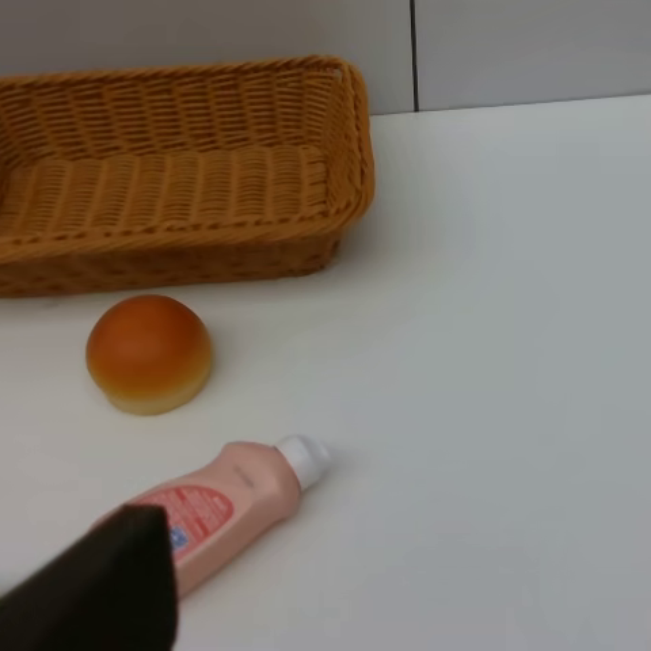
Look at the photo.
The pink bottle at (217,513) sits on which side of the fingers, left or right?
From what I can see, left.
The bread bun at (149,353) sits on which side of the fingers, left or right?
From what I can see, left.
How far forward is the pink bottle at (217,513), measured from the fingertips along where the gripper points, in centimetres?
About 22.8 centimetres along the axis.
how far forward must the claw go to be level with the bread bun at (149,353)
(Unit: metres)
0.314 metres along the approach axis.
